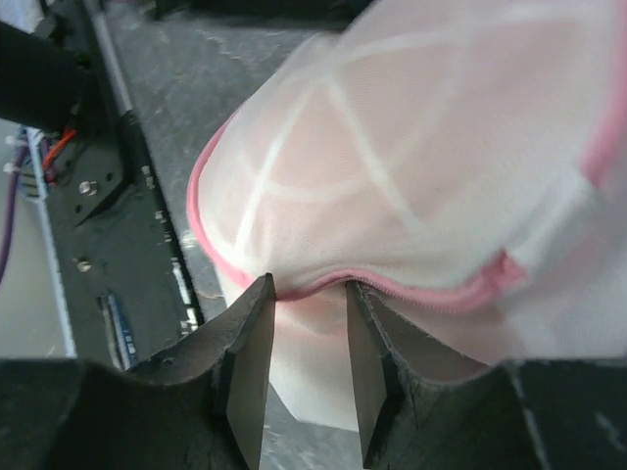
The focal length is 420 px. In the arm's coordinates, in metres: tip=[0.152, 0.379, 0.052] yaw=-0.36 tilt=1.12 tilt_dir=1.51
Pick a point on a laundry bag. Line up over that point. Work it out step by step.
Laundry bag: at (450, 147)
Spot straight below the gripper: (309, 283)
Error right in the picture: about 0.051 m
Error up in the picture: about 0.041 m
Picture right, in the arm's axes = (cos(yaw), sin(yaw)) = (cos(-0.36), sin(-0.36)) = (0.936, -0.352)
Picture up, in the arm's axes = (-sin(yaw), cos(yaw)) = (0.352, 0.936)
Move = error right * picture right + error up * picture up = 0.051 * (0.936, -0.352) + 0.041 * (0.352, 0.936) = (0.062, 0.020) m
New position = tip + move = (0.152, 0.379) + (0.062, 0.020) = (0.214, 0.399) m
Length of the move = sqrt(0.062^2 + 0.020^2) = 0.065 m
Lined up before moving (within 0.02 m)? 0.065 >= 0.02, so no
